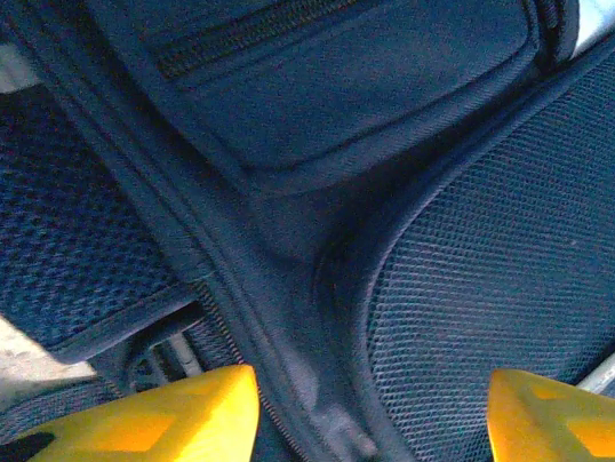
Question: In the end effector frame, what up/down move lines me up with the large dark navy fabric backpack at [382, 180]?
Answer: 25 mm up

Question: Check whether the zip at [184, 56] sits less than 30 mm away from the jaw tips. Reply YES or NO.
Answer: NO

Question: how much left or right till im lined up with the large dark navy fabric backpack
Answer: 3 mm to the right

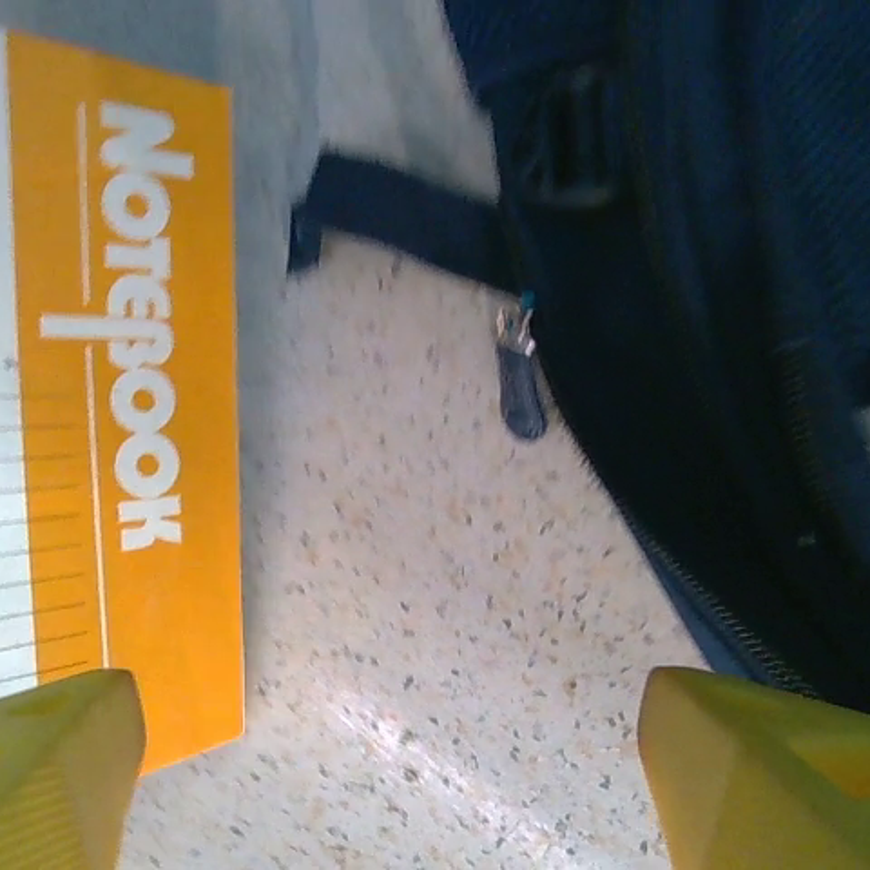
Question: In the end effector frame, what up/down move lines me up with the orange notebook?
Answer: 23 mm up

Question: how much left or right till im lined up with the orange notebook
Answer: 92 mm to the left

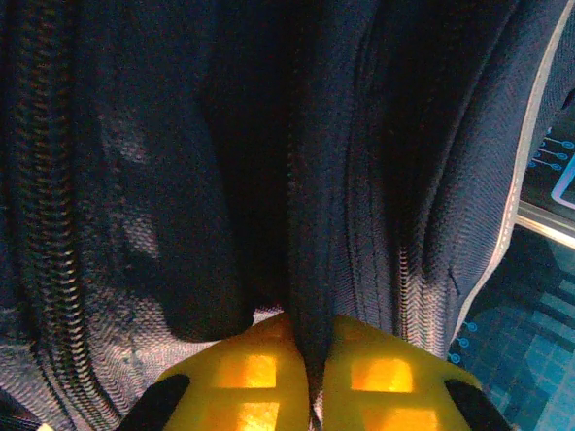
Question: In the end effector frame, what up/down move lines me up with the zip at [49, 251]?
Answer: 35 mm up

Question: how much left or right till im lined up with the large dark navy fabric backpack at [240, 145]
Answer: 15 mm to the left

